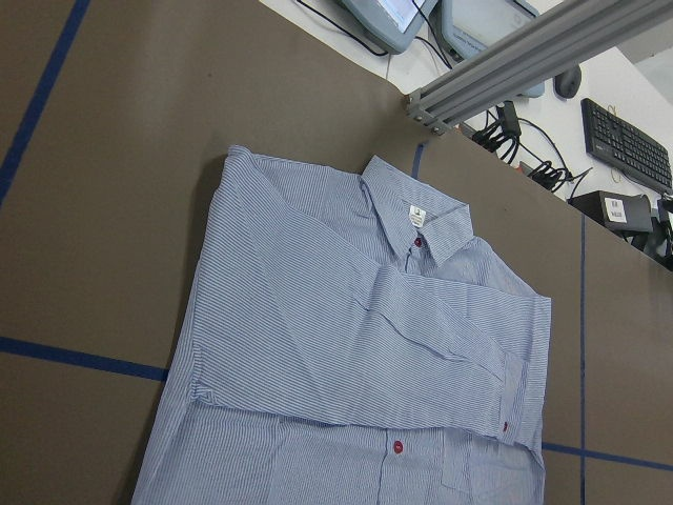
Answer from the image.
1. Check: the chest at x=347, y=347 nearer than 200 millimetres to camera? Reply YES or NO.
NO
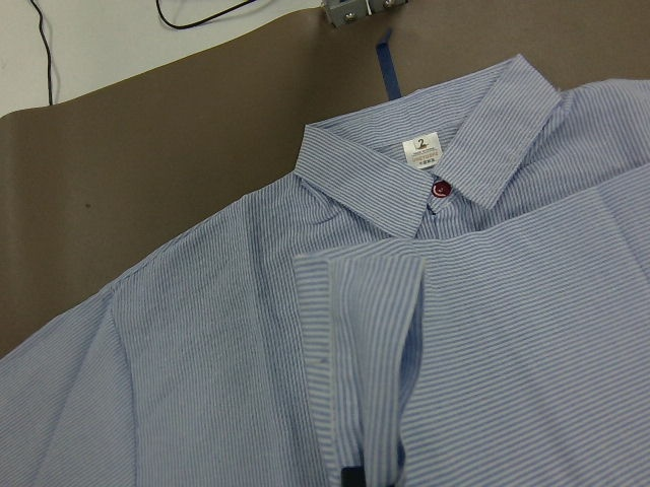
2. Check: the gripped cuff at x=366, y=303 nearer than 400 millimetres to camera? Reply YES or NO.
YES
